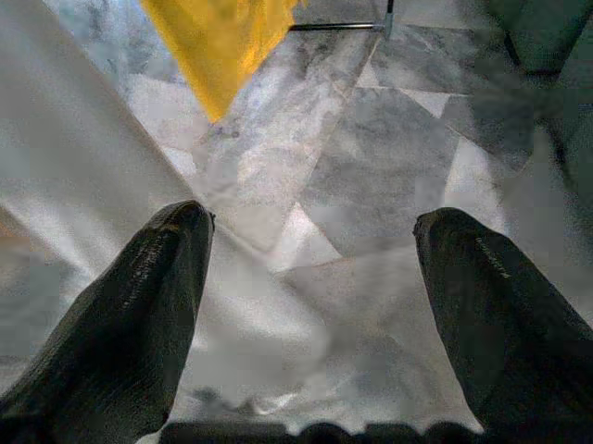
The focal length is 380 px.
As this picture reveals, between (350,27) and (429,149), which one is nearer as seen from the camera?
(429,149)

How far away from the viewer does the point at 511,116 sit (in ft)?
3.106

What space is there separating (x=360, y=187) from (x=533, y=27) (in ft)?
1.947

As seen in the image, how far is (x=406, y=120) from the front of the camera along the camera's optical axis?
955 mm

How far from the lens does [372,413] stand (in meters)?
0.639

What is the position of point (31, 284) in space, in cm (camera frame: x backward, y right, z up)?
(-81.7, -58.3, -14.5)

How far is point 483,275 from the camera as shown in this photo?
6.9cm

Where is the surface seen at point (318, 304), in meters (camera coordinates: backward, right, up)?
(-0.735, 0.042, -0.170)

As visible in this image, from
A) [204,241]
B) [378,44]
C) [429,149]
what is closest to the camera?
[204,241]

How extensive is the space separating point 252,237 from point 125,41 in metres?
0.827

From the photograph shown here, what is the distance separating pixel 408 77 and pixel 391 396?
2.660 ft

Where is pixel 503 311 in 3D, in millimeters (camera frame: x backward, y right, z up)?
(-64, 35, -16)

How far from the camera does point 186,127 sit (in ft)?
3.205

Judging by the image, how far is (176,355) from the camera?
7.5 cm

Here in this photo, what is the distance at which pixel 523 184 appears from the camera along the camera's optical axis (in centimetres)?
85.5

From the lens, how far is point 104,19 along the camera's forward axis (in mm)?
1233

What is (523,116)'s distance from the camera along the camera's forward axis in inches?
37.20

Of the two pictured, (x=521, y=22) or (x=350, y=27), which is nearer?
(x=521, y=22)

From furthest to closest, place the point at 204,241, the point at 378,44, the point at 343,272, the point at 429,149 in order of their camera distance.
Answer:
the point at 378,44, the point at 429,149, the point at 343,272, the point at 204,241

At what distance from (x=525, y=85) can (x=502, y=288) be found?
115.2 centimetres

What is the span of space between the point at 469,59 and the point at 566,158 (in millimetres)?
402

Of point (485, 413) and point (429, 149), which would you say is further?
point (429, 149)

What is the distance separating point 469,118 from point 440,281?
3.247ft
